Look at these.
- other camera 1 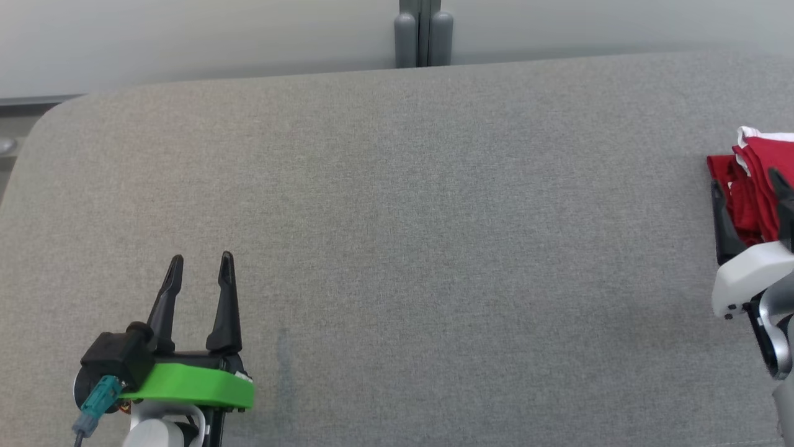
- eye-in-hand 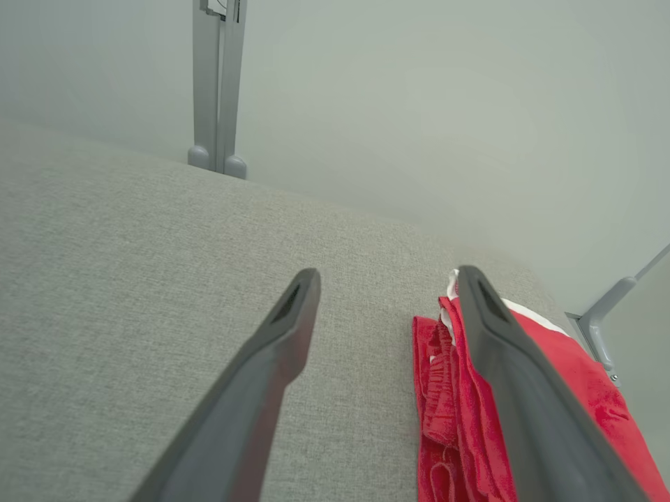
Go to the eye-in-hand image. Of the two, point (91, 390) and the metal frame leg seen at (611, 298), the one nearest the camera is point (91, 390).
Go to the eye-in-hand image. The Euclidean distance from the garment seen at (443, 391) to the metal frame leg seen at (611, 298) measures 898 mm.
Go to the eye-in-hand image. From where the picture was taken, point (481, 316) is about 84 mm away.
